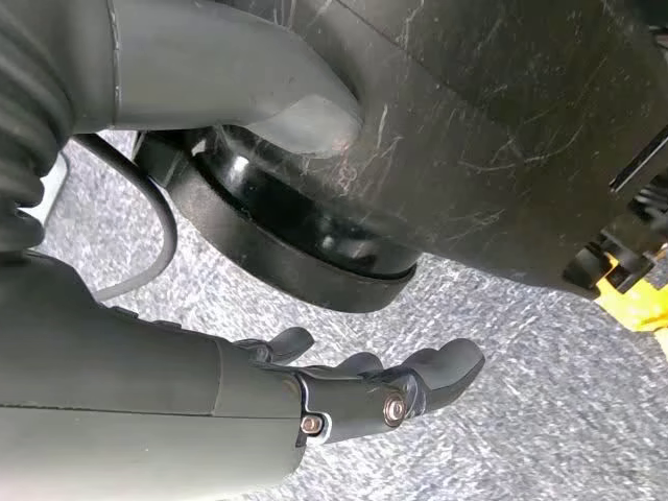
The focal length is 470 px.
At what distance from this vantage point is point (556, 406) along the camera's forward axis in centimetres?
58.3

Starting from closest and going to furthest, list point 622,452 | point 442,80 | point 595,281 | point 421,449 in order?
point 442,80, point 595,281, point 622,452, point 421,449

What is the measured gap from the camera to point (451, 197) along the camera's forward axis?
0.475 ft

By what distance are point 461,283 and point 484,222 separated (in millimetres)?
506

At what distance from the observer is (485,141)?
135mm

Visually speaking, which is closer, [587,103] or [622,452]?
[587,103]

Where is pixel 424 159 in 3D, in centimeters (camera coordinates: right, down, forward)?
(2.6, -2.6, 13.3)

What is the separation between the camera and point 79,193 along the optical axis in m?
1.038

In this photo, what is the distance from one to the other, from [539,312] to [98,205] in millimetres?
881

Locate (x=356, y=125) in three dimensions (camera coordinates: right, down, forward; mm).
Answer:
(6, -32, 121)

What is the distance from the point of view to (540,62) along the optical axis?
12.3 cm

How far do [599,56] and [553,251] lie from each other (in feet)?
0.263

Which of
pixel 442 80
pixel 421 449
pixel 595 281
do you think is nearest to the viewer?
pixel 442 80

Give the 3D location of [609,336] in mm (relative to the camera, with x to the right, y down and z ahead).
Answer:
(332, 104, 545)

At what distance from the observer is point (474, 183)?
14.4 cm

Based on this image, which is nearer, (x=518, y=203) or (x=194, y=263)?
(x=518, y=203)

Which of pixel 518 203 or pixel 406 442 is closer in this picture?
pixel 518 203

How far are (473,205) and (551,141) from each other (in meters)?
0.031

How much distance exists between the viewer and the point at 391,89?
119mm

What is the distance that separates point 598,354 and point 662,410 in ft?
0.291

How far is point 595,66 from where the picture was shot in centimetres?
12.9

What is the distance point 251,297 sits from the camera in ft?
2.776

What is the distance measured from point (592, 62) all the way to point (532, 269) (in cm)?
8.6
